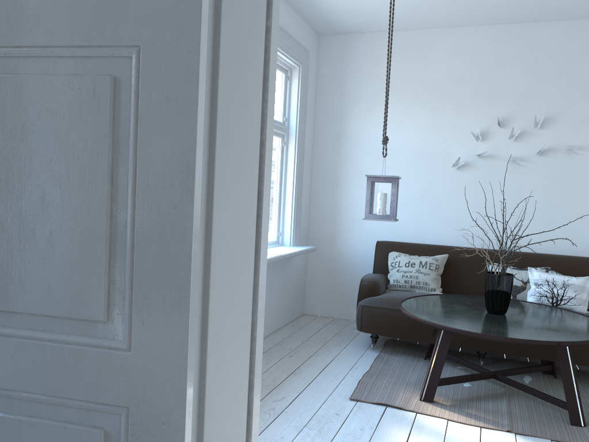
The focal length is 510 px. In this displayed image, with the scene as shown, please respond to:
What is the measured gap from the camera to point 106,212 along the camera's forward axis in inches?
40.1

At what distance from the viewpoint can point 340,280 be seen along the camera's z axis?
5111 millimetres

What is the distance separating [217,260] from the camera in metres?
1.09

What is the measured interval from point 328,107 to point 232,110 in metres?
4.11

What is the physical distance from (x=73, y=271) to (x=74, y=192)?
0.16 meters

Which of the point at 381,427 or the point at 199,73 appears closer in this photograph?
the point at 199,73

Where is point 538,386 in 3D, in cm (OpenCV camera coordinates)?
(167, 106, 348)

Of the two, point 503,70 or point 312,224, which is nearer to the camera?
point 503,70

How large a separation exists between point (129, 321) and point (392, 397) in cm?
244

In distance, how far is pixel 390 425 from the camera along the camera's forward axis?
277 cm

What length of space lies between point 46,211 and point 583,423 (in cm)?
302

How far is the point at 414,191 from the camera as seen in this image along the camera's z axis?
15.8 feet

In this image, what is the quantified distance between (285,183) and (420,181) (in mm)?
1290

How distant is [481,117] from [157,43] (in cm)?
415

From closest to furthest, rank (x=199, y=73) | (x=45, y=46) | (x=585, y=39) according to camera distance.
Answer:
1. (x=199, y=73)
2. (x=45, y=46)
3. (x=585, y=39)

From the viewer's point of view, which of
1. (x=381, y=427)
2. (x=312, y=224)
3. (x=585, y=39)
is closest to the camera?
(x=381, y=427)

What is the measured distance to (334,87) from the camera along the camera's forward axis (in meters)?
5.04

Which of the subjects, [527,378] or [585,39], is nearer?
[527,378]

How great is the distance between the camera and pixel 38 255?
1.06 meters

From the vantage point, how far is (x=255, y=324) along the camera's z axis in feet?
4.33

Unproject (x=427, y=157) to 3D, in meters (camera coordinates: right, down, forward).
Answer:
(1.24, -0.68, 4.76)

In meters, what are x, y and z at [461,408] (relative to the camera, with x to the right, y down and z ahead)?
(0.99, 1.06, 3.03)

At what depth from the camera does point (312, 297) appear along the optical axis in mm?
5224
